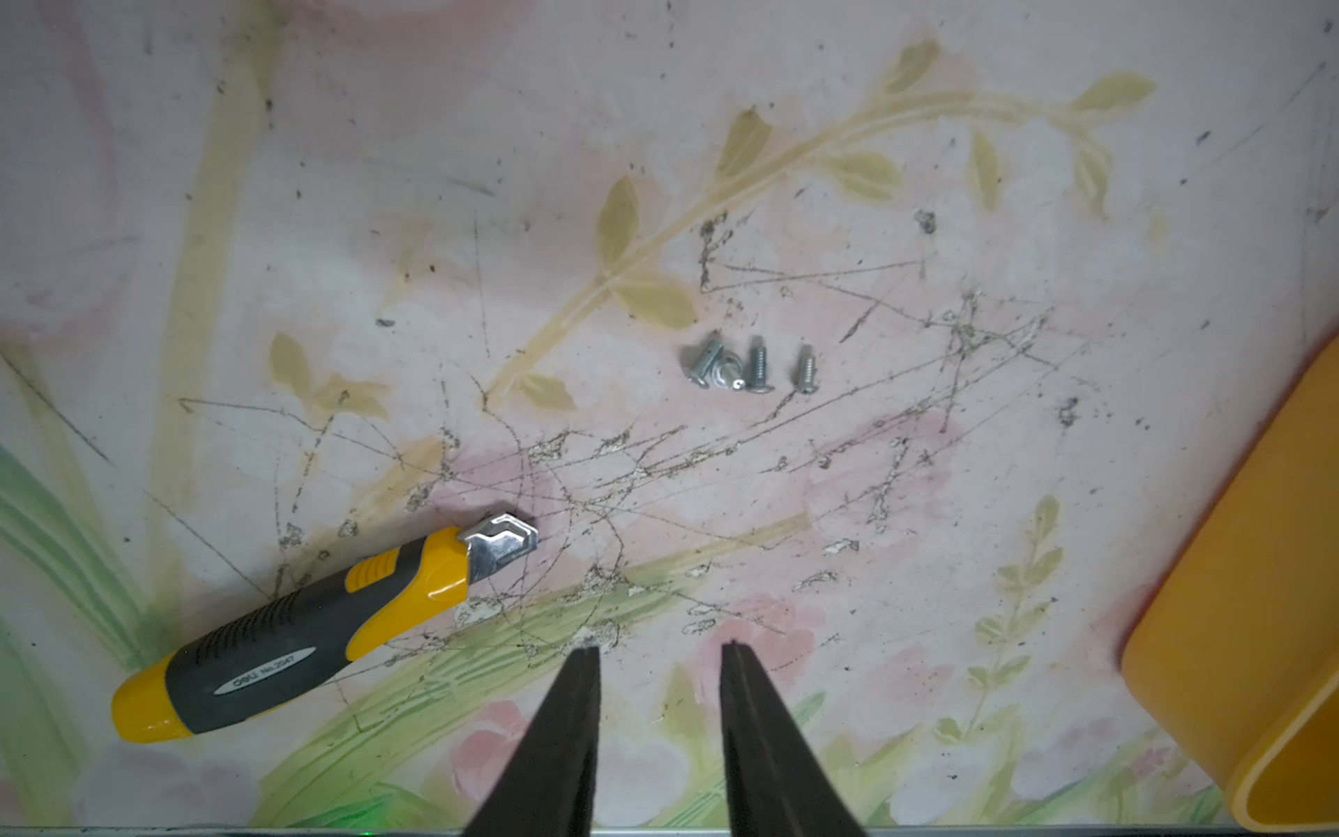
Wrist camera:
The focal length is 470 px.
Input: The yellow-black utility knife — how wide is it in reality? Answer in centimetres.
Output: 3.2
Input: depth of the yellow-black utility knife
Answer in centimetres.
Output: 16.7
